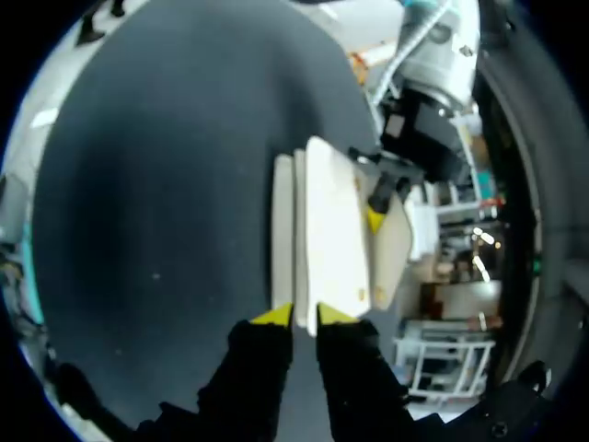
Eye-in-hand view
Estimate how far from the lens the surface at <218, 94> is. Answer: Looks like 0.17 m.
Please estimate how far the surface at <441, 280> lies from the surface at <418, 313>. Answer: About 0.92 m.
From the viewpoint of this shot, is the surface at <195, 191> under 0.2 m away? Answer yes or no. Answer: Yes.
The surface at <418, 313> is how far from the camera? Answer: Roughly 3.54 m from the viewpoint.
